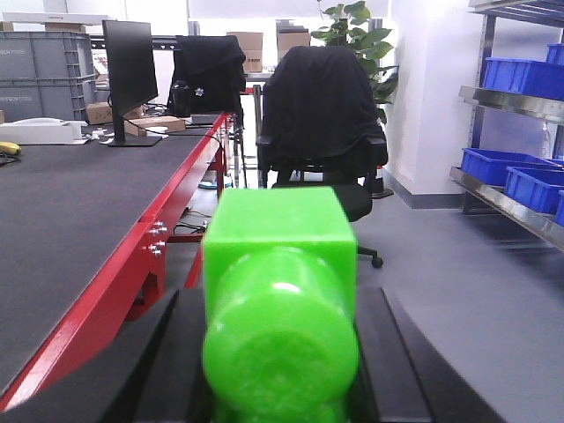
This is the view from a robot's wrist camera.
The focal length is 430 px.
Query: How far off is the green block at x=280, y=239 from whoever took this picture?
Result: 8.8 centimeters
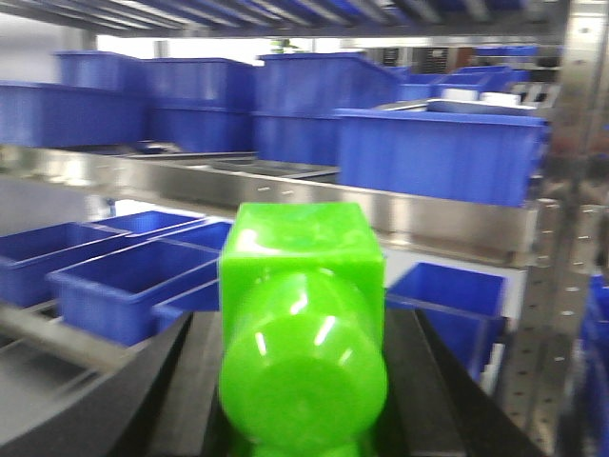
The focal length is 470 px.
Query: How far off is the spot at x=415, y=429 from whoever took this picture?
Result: 7.7 centimeters
